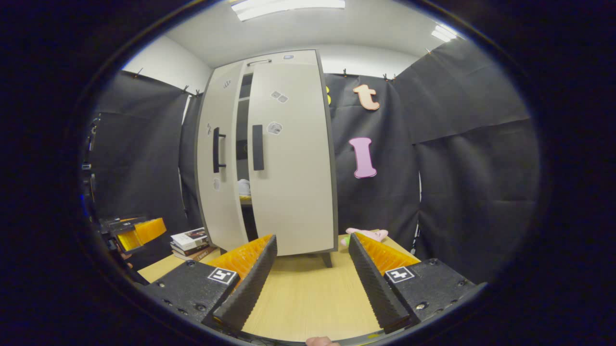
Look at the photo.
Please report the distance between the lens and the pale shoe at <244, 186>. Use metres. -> 0.488 metres.
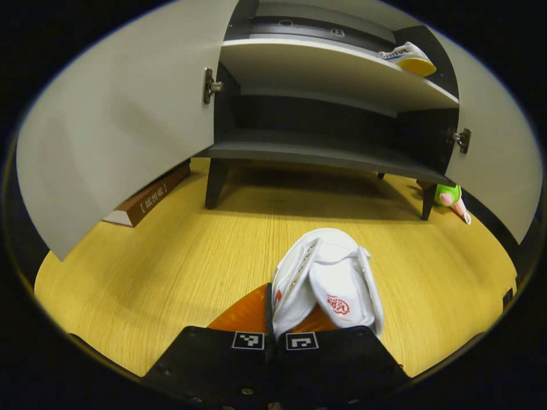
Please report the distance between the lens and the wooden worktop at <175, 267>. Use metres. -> 0.189 metres.
